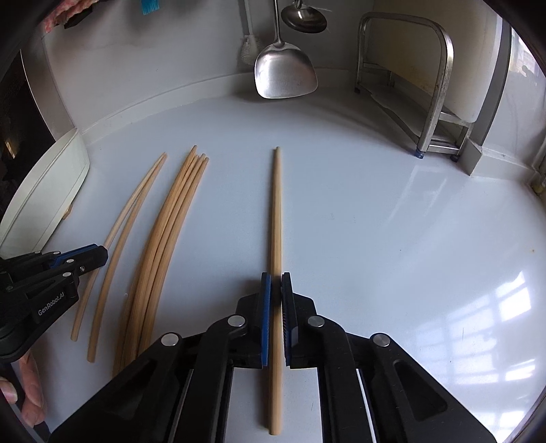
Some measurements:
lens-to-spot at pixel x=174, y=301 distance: 13 cm
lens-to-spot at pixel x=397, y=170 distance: 18 cm
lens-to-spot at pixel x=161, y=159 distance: 23 cm
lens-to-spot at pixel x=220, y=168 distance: 20 cm
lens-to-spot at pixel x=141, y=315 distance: 12 cm
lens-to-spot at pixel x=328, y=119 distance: 24 cm
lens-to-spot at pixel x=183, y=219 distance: 16 cm
